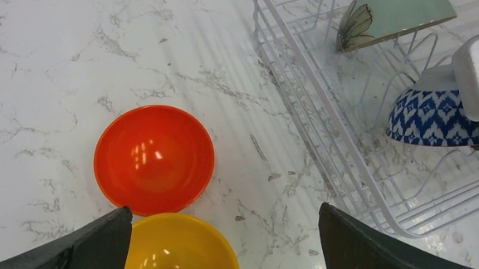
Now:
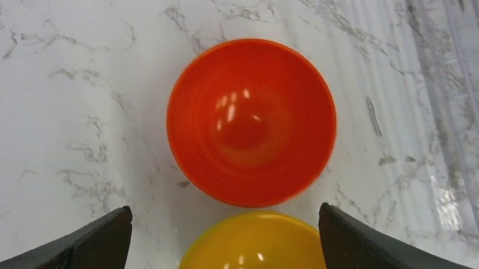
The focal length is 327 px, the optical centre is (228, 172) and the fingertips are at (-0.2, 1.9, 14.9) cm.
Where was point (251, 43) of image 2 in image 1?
[149, 108]
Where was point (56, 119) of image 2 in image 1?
[20, 186]
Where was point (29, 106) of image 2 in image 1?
[0, 179]
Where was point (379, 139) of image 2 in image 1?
[265, 162]
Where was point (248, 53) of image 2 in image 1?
[148, 115]
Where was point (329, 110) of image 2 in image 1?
[208, 143]
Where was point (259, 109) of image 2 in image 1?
[162, 150]
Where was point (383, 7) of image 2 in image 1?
[252, 75]
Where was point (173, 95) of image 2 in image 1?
[97, 148]
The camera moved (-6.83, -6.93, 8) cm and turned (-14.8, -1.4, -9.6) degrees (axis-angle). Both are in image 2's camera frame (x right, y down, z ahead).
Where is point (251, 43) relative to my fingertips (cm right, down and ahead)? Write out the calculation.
In image 1: (149, 108)
Lens distortion: small
Without the rotation = (149, 108) rotated by (14.8, 1.4, 9.6) degrees = (171, 1)
Disparity in x = 171 - 251 = -80 px
Pixels from centre = 171 - 228 = -57 px
Depth = (focal length * move right - pixels from centre * move ahead) / disparity = (327 * (-6.83) - (-57) * 8) / (-80) = (-2233.41 - (-456)) / (-80) = -1777.41 / (-80) = 22.2 cm
Right of the camera = (x - centre x) * depth / focal length = (251 - 228) * 22.2 / 327 = 1.6 cm
Down from the camera = (y - centre y) * depth / focal length = (43 - 172) * 22.2 / 327 = -8.8 cm
Offset = (right, down, depth) - fingertips = (1.6, -8.8, 22.2) - (-0.2, 1.9, 14.9) = (1.8, -10.7, 7.3) cm
Between the fingers? no
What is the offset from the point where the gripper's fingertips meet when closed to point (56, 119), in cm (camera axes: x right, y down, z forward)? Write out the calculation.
In image 1: (20, 186)
Lens distortion: small
Without the rotation = (20, 186) rotated by (14.8, 1.4, 9.6) degrees = (31, 66)
Disparity in y = 66 - 119 = -53 px
Pixels from centre = 66 - 172 = -106 px
Depth = (focal length * move down - pixels from centre * move ahead) / disparity = (327 * (-6.93) - (-106) * 8) / (-53) = (-2266.11 - (-848)) / (-53) = -1418.11 / (-53) = 26.8 cm
Right of the camera: about -14.3 cm
Down from the camera: about -4.4 cm
Offset = (right, down, depth) - fingertips = (-14.3, -4.4, 26.8) - (-0.2, 1.9, 14.9) = (-14.1, -6.3, 11.9) cm
Between the fingers? no
